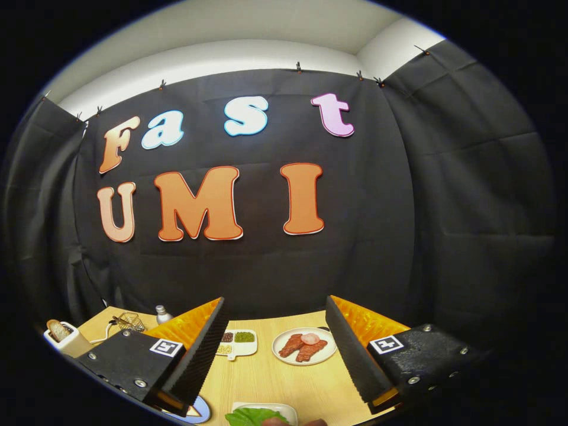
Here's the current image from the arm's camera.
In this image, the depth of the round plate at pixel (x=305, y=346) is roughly 451 mm.
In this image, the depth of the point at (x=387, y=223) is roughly 769 mm.
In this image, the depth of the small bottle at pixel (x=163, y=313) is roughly 425 mm.
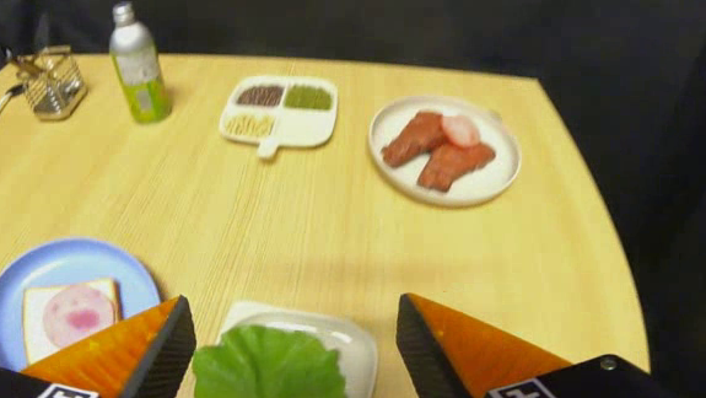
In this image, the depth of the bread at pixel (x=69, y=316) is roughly 292 mm.
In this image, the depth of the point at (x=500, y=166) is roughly 509 mm.
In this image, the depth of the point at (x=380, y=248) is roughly 423 mm.
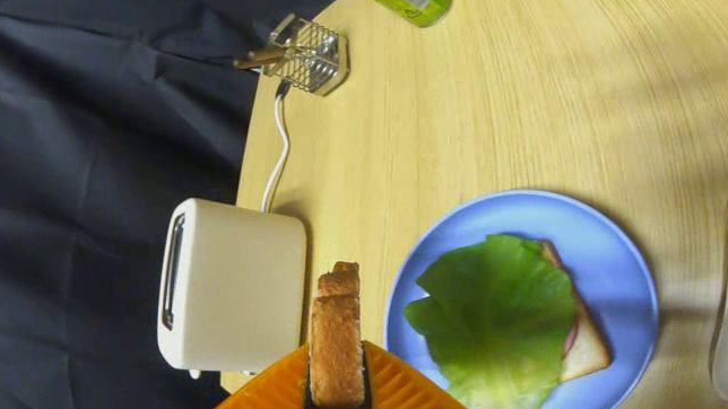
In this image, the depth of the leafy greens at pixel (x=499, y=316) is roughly 225 mm.
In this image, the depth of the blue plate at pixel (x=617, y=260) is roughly 179 mm.
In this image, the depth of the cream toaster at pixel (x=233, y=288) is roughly 372 mm.
